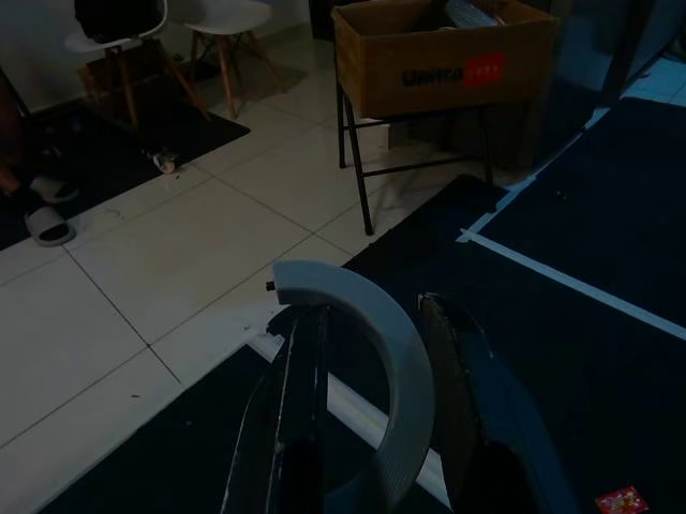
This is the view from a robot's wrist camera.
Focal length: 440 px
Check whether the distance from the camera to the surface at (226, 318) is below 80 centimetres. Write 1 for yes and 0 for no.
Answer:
0
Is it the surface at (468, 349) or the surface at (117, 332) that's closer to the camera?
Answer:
the surface at (468, 349)
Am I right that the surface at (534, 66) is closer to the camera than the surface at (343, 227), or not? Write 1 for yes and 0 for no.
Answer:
1
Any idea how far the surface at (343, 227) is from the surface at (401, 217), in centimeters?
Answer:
17.9 centimetres
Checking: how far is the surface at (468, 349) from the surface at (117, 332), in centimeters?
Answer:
119.4 centimetres
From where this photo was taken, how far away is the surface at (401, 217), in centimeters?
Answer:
133.6 centimetres
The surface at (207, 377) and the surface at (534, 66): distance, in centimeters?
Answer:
100.7 centimetres
